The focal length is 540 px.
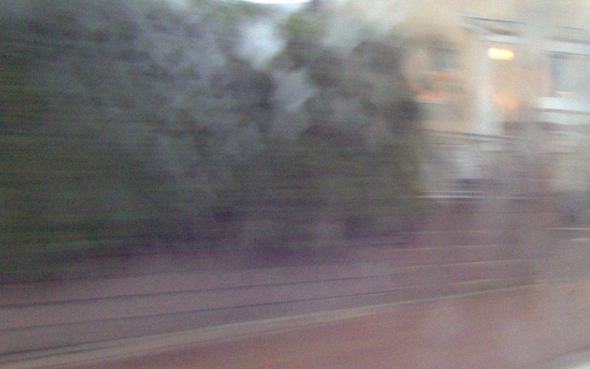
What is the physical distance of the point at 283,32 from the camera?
428cm

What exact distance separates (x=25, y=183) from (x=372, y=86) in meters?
2.66

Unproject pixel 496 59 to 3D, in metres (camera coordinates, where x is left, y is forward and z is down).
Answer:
(-4.88, 12.53, -2.90)

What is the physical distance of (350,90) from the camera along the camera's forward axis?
4.50m

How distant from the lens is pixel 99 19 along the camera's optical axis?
365 cm

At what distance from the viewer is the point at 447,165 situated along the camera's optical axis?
17.8 feet

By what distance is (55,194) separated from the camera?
3.52 metres

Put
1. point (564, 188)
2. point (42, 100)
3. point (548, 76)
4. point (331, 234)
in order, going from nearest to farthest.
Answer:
point (42, 100) < point (331, 234) < point (564, 188) < point (548, 76)

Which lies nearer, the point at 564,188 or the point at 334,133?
the point at 334,133

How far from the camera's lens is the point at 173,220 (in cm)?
390

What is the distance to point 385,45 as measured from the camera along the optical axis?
4.72m

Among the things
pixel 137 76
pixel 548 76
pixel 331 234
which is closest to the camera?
pixel 137 76

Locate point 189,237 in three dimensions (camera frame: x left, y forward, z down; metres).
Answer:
(0.73, 3.98, 0.36)

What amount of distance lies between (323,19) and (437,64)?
120 cm

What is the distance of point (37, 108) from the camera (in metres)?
3.46

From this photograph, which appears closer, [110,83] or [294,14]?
[110,83]

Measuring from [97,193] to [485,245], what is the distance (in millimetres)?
3825

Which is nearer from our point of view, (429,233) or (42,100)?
(42,100)

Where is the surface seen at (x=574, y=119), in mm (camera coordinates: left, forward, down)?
(-6262, 11441, -1381)

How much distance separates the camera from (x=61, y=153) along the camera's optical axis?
11.6 feet

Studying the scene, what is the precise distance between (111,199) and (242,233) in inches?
39.5

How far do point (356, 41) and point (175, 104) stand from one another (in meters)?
1.74

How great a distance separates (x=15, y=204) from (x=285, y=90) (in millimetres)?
1908
